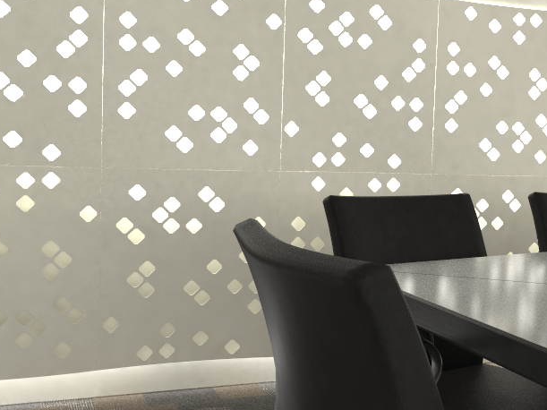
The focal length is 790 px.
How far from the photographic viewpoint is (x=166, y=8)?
2.58 metres

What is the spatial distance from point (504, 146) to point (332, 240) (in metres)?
1.63

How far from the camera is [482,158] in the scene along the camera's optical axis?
297 centimetres

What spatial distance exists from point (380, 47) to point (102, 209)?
111 cm

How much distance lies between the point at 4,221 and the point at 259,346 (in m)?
0.93

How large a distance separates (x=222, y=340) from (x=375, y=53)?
114 centimetres

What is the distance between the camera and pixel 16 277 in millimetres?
2497

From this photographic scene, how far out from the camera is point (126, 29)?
8.33 feet

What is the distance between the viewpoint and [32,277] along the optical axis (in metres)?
2.51

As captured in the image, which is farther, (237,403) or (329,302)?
(237,403)

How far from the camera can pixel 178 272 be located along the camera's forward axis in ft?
8.73

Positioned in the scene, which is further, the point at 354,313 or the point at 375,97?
the point at 375,97

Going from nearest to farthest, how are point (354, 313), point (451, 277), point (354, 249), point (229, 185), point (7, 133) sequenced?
point (354, 313) → point (451, 277) → point (354, 249) → point (7, 133) → point (229, 185)

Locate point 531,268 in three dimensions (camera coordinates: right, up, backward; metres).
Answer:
(0.45, -0.11, -1.36)

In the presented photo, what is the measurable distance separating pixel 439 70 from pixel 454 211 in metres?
1.25

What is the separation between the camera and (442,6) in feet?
9.47

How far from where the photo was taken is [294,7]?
2.70 m

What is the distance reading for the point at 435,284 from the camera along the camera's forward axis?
1179 mm

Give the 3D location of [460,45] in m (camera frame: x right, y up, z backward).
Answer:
(0.70, 0.60, -2.93)

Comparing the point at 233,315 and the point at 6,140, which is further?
the point at 233,315

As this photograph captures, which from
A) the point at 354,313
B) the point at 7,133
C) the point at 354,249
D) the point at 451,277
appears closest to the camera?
the point at 354,313

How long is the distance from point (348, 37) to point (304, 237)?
2.42 ft

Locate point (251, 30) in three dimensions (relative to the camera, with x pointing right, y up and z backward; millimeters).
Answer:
(-74, 585, -2670)
